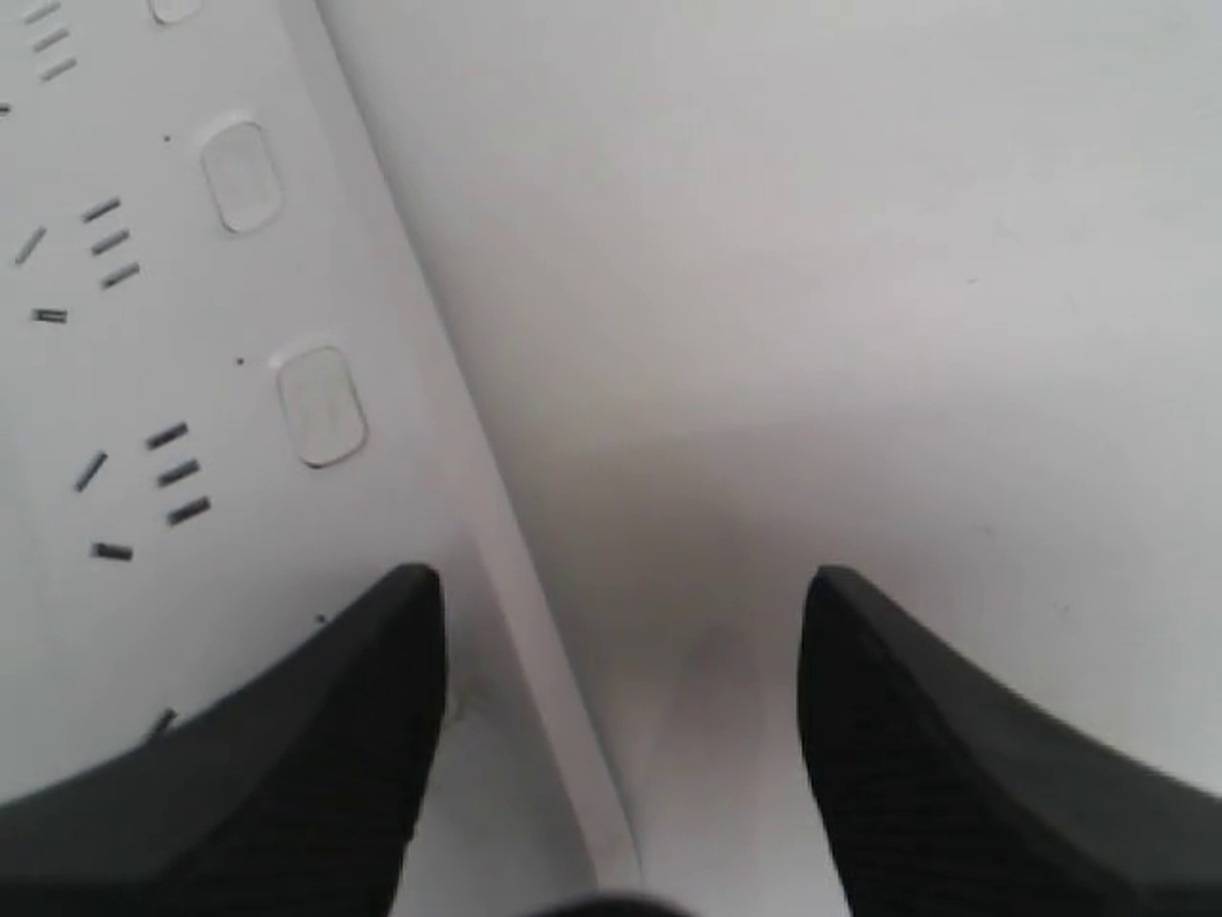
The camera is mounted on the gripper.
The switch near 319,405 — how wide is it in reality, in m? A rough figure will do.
Around 0.01 meters, I'd say.
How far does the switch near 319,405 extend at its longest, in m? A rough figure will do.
0.02 meters, roughly.
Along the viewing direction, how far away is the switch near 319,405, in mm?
Roughly 142 millimeters from the viewpoint.
